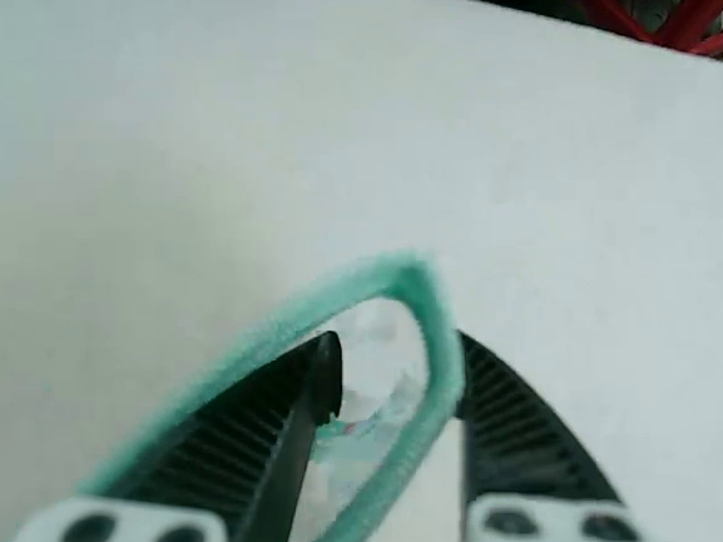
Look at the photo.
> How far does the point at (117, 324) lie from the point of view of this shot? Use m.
~0.299 m
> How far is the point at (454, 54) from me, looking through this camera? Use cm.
~34.2 cm
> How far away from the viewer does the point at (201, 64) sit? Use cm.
~33.4 cm
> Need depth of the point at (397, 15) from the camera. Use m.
~0.346 m
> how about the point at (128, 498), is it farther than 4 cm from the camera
yes
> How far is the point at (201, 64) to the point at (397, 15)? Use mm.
~123 mm
